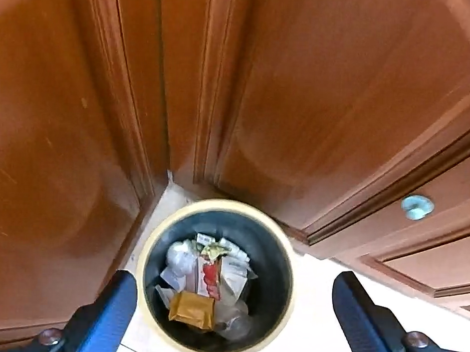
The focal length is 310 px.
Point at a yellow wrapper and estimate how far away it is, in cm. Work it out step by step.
Position in the image: (191, 309)
Endpoints: (170, 303), (213, 315)
Span in the image = √((213 − 170)² + (315 − 303)²) = 45 px
Physical span ≈ 7.6 cm
Distance from the camera = focal length × physical span / span in the image = 310 × 7.6 / 45 = 52.4 cm
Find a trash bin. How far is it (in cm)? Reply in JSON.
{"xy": [222, 219], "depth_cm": 51.7}
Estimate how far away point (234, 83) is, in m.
0.303
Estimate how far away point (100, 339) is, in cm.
8.1
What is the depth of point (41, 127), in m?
0.178
